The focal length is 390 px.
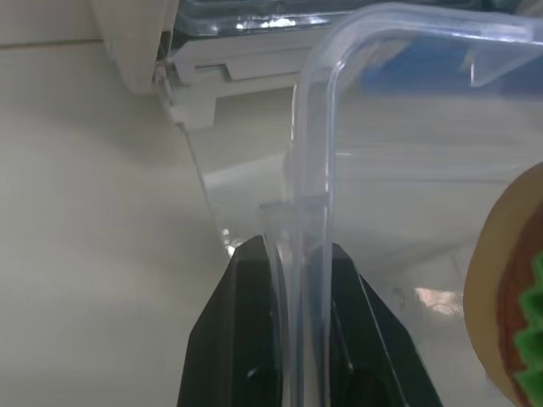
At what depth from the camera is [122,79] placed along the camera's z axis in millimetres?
195

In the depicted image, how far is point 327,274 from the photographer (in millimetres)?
74

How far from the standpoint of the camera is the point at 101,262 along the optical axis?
0.174m

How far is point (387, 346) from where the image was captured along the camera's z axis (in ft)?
0.207

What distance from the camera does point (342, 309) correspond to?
68mm

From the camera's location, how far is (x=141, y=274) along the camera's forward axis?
17.8 centimetres

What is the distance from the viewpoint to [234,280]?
0.237ft

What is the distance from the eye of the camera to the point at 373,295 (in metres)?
0.072

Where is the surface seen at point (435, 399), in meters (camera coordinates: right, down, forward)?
(0.025, 0.030, 0.059)

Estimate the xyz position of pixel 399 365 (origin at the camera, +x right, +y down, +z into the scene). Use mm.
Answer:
(20, 26, 61)

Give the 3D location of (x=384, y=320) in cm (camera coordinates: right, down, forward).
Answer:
(2.0, 2.1, 6.8)

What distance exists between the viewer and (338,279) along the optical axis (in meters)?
0.073
